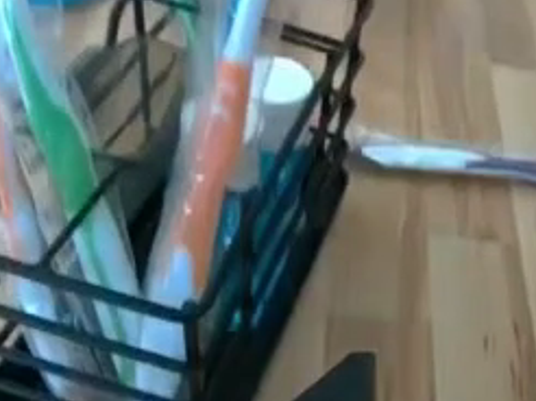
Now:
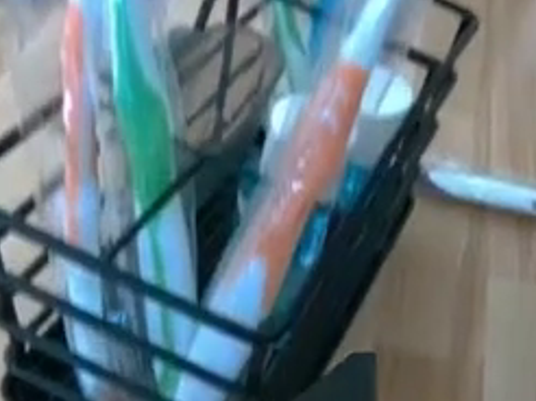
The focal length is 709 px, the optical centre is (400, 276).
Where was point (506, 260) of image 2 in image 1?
[445, 221]
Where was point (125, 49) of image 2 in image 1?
[28, 77]
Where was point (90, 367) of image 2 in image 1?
[54, 368]
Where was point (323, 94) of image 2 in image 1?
[213, 93]
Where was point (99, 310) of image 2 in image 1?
[52, 316]
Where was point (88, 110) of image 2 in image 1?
[7, 136]
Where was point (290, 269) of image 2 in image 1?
[214, 252]
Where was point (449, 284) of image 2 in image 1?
[392, 250]
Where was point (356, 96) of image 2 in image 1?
[243, 89]
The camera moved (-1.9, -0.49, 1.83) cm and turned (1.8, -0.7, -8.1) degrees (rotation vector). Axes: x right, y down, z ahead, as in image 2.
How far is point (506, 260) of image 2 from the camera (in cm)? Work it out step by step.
Match in image 1: (445, 221)
Lens distortion: small
Without the rotation = (445, 221) rotated by (-1.8, 0.7, 8.1) degrees = (459, 251)
Parallax in x = 459 − 506 = -47 px
Pixels from centre = 459 − 400 = 59 px
Depth = (focal length × move right − pixels from centre × move ahead) / parallax = (709 × (-1.9) − 59 × 1.83) / (-47) = (-1347.1 − 107.97) / (-47) = -1455.07 / (-47) = 31.0 cm
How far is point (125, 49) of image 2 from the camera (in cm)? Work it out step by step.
Match in image 1: (28, 77)
Lens distortion: small
Without the rotation = (28, 77) rotated by (-1.8, 0.7, 8.1) degrees = (72, 53)
Parallax in x = 72 − 125 = -53 px
Pixels from centre = 72 − 400 = -328 px
Depth = (focal length × move right − pixels from centre × move ahead) / parallax = (709 × (-1.9) − (-328) × 1.83) / (-53) = (-1347.1 − (-600.24)) / (-53) = -746.86 / (-53) = 14.1 cm
